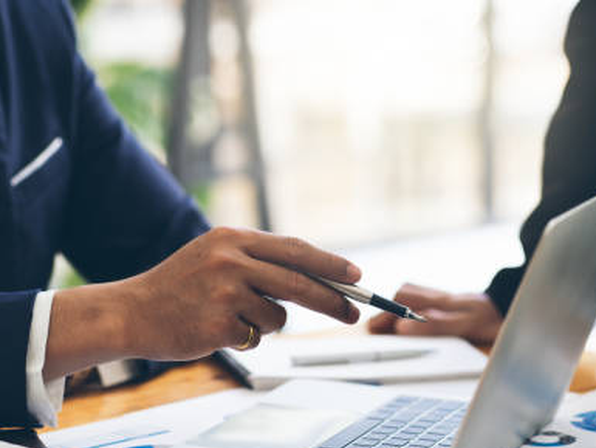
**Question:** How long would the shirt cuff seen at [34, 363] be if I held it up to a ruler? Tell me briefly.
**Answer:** 0.11m end to end.

